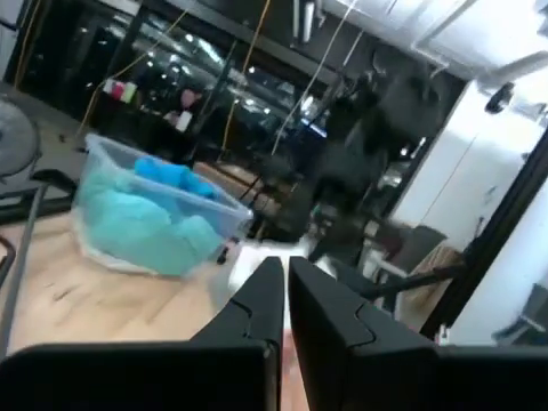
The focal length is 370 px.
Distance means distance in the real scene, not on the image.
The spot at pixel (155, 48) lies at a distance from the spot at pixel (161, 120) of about 0.98 m.
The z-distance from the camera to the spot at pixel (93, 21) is 4.60 m.
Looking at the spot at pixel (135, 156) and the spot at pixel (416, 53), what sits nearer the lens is the spot at pixel (135, 156).
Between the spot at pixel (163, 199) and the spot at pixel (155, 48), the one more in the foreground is the spot at pixel (163, 199).
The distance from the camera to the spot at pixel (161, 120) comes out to 4.43 m.
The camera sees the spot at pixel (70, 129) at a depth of 4.58 m.
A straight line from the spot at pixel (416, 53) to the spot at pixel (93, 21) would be 4.04 m long.
